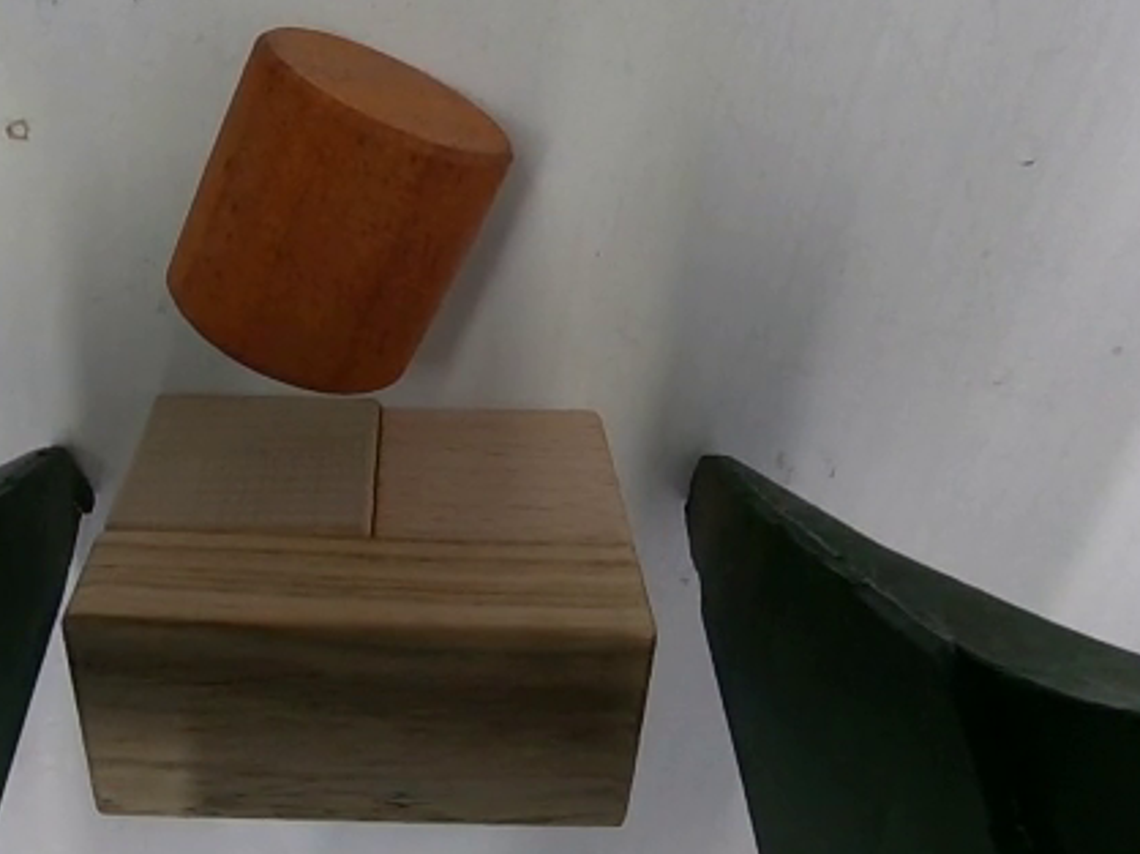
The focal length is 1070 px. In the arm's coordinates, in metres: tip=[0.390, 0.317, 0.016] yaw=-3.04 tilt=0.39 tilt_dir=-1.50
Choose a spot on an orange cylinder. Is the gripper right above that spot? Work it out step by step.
Orange cylinder: at (350, 181)
Going straight down, the gripper lands at: (379, 474)
Error right in the image ≈ -0.001 m
Error up in the image ≈ 0.052 m
Image right, in the arm's axes = (cos(yaw), sin(yaw)) = (cos(-3.04), sin(-3.04)) = (-0.995, -0.101)
Image up, in the arm's axes = (-sin(yaw), cos(yaw)) = (0.101, -0.995)
Move = error right × image right + error up × image up = -0.001 × (-0.995, -0.101) + 0.052 × (0.101, -0.995) = (0.006, -0.052) m
Goal = tip + move = (0.390, 0.317) + (0.006, -0.052) = (0.396, 0.265) m
Distance to move = √(0.006² + (-0.052)²) = 0.052 m
Lined up (within 0.02 m)? 0.052 ≥ 0.02, so no
